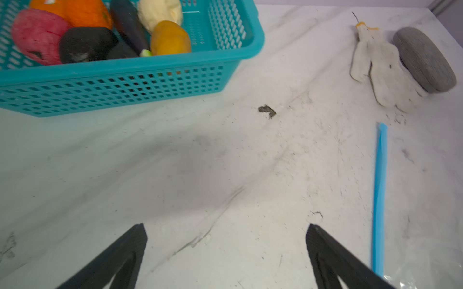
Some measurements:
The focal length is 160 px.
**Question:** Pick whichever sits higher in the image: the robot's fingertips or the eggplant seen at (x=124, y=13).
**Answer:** The eggplant seen at (x=124, y=13).

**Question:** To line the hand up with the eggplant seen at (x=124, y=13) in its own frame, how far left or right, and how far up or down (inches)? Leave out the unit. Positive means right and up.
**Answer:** (-6, 6)

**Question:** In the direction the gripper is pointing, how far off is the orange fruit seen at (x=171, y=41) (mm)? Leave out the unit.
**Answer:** 201

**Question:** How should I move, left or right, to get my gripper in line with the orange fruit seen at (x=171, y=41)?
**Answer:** left

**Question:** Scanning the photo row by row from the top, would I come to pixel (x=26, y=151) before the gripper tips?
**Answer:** Yes.

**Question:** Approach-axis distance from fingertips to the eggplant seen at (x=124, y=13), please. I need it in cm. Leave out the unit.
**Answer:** 27

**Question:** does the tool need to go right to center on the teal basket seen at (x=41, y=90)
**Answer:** No.

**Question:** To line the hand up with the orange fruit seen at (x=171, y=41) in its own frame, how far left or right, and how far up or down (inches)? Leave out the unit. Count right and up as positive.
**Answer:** (-3, 4)

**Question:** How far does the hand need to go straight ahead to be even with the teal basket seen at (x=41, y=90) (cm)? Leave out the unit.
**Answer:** 12

